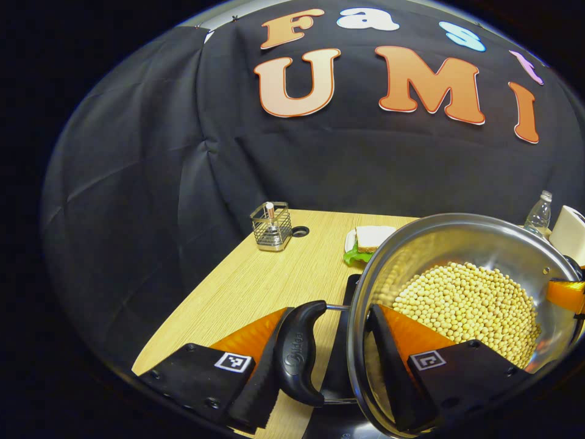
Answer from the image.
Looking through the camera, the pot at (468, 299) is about 4.8 inches away.
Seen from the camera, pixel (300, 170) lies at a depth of 25.6 inches.
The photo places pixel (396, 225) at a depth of 20.0 inches.
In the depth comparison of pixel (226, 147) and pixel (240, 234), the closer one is pixel (226, 147).
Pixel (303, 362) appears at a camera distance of 2.8 inches.
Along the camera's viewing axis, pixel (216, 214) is 28.2 inches out.
